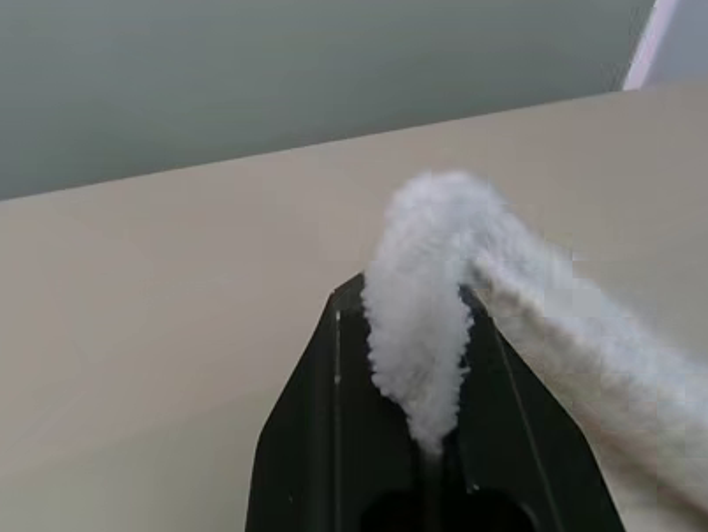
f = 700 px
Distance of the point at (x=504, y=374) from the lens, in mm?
71
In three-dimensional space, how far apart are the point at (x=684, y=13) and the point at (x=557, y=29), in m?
0.186
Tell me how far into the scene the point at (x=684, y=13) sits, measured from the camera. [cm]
89.3
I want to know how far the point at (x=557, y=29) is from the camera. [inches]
33.4
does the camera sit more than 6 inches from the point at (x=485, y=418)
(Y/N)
N
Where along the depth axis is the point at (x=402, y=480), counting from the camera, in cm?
6.2
